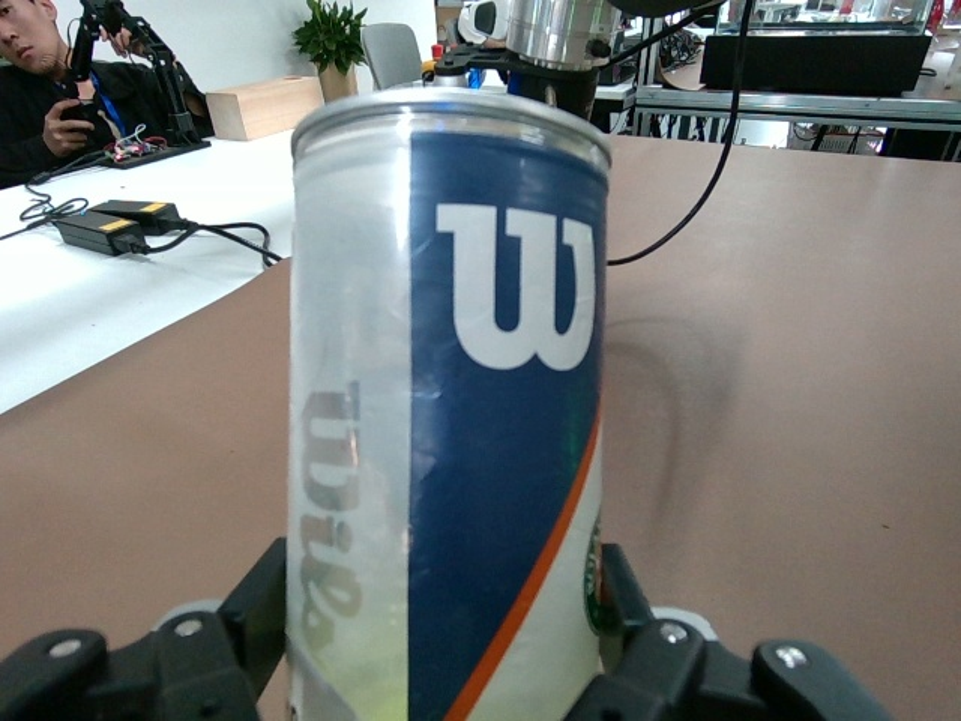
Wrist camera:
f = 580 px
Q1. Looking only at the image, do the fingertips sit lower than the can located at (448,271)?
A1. Yes.

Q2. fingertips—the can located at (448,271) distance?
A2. That's about 3.9 in.

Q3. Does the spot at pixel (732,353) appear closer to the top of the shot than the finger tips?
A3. Yes.

